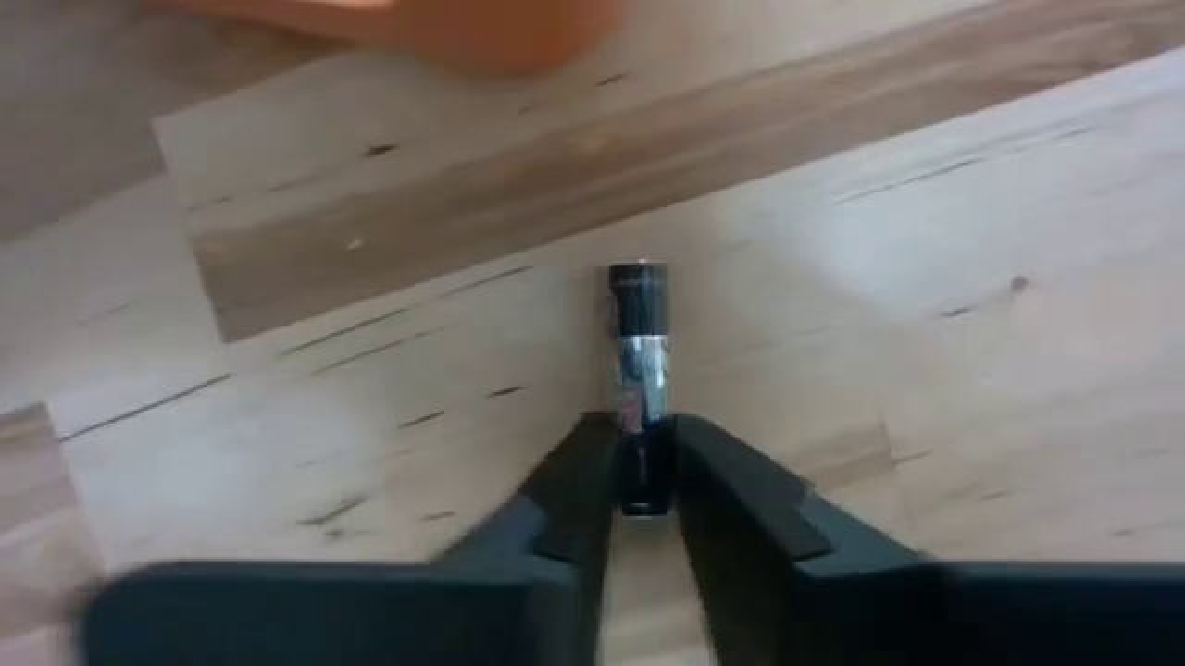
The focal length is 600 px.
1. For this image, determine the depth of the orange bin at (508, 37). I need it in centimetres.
Depth: 9.4 centimetres.
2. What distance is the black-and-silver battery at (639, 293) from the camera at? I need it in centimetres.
Estimated at 9.3 centimetres.
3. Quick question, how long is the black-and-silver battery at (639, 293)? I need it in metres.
Somewhere around 0.040 metres.
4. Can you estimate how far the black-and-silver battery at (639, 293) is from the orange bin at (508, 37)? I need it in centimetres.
Close to 4.5 centimetres.
